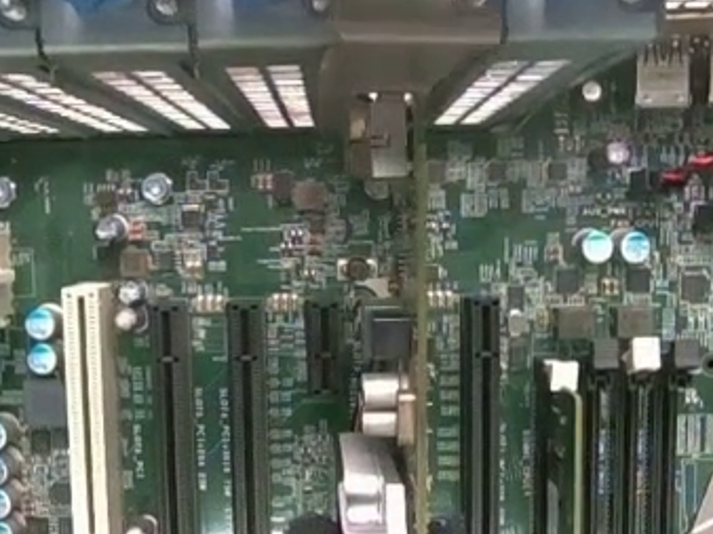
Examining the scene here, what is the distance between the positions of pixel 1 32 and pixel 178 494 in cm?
14.4

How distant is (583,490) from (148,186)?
14.1cm

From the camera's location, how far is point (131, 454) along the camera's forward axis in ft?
0.73

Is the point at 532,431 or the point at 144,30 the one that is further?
the point at 532,431

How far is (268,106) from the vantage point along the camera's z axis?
0.550ft

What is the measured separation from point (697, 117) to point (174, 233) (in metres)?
0.14

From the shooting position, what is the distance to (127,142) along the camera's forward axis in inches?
8.56

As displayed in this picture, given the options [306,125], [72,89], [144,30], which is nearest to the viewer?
[144,30]

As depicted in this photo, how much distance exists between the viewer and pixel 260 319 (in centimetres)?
21.7

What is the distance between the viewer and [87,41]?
110 millimetres

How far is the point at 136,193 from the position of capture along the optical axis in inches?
8.59

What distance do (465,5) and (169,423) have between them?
148 mm

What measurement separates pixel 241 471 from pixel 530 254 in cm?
9.6

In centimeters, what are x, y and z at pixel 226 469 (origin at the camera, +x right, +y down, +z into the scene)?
(-3.5, 5.5, 22.2)

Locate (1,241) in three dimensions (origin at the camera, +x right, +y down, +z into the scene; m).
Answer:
(-0.092, -0.006, 0.211)

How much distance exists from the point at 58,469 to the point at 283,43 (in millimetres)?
156

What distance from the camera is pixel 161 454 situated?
0.722ft

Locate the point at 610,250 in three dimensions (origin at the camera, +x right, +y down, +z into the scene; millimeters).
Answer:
(65, -4, 217)

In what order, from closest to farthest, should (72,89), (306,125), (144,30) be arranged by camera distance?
1. (144,30)
2. (72,89)
3. (306,125)

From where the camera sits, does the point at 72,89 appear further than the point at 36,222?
No

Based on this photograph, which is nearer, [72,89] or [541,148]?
[72,89]

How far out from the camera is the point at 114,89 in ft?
0.46

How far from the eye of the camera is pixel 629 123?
0.714ft
